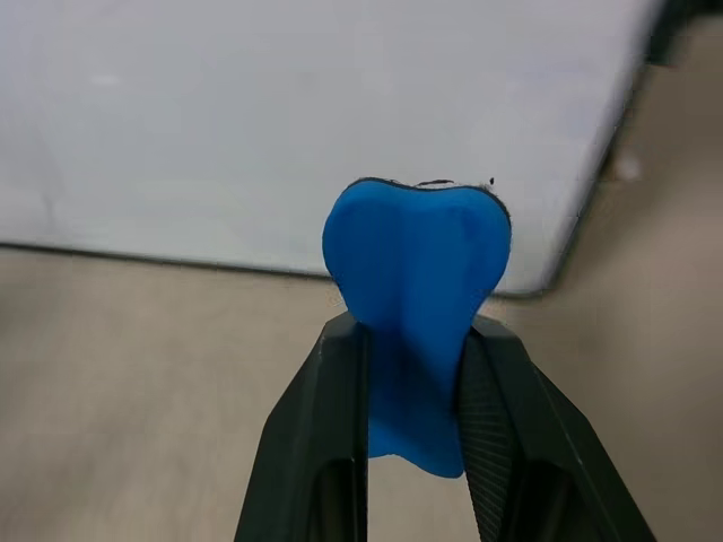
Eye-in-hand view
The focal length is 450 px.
Q: Is the spot at (368, 221) nearer to the point the photo was taken from than the spot at (228, 315)?
A: Yes.
Q: distance from camera to the blue eraser at (417, 282)?
A: Around 7.8 centimetres.
Q: Looking at this photo, what's the depth of the spot at (107, 501)?
A: Close to 15.5 centimetres.
Q: From the viewpoint of this shot, is the spot at (420, 456) under 21 centimetres away?
A: Yes.
Q: What distance is the spot at (133, 464) from the camera at?
A: Its depth is about 16.1 centimetres.
Q: Guess how far the spot at (33, 409) is from the lens.
A: 17.3 centimetres from the camera.
